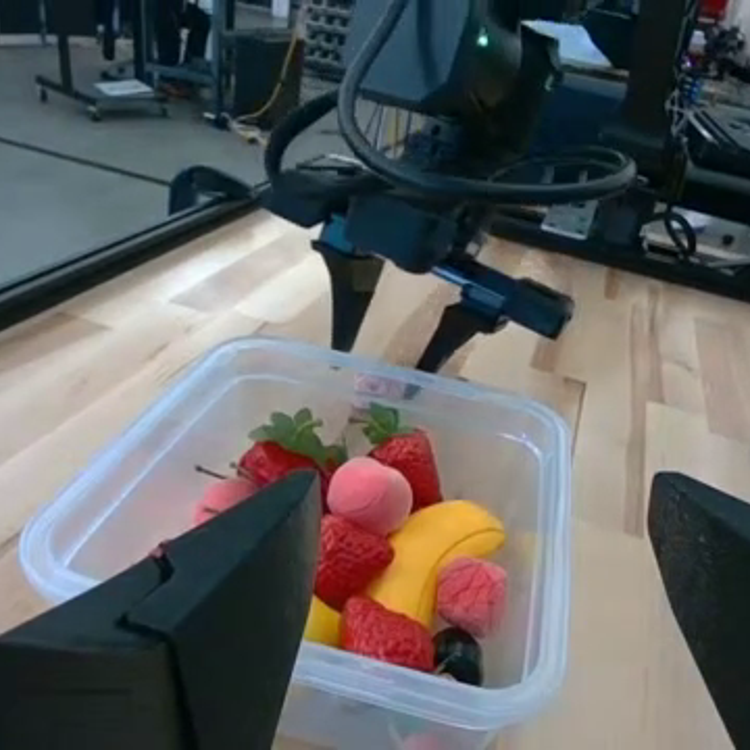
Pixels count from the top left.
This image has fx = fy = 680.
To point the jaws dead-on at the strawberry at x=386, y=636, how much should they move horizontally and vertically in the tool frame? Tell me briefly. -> Just 2.5cm to the left and 11.4cm down.
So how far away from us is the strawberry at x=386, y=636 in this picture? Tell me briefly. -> Depth: 24.3cm.
